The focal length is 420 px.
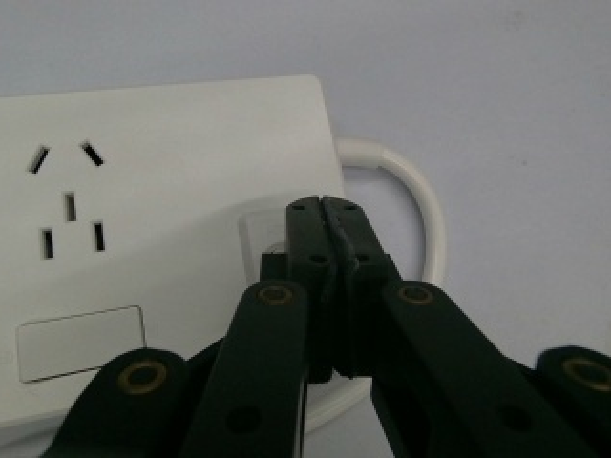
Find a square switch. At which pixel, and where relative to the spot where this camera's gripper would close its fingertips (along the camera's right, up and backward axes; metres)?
(260,235), offset (-0.018, 0.006, -0.001)

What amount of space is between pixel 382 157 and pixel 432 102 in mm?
37

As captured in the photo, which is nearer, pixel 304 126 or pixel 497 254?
pixel 304 126

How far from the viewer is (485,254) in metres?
0.153

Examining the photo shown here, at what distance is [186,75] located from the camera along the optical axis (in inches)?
5.79

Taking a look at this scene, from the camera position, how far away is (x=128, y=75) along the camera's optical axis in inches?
5.64

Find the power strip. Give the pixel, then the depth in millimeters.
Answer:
(107, 189), 111 millimeters

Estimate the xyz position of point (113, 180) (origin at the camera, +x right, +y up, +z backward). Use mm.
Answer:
(-53, 13, -112)

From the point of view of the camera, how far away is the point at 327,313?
0.266 ft

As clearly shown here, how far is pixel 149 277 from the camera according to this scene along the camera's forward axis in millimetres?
109

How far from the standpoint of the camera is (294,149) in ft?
0.407

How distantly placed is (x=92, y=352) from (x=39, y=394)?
16 mm

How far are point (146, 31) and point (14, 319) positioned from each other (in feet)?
0.349

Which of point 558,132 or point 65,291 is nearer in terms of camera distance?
point 65,291

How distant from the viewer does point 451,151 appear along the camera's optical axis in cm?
15.9

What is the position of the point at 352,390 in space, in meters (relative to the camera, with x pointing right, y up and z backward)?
(0.014, -0.048, -0.123)

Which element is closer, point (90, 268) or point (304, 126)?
point (90, 268)

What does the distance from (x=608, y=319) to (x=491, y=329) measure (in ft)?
0.162

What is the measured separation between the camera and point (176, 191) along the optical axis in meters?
0.115
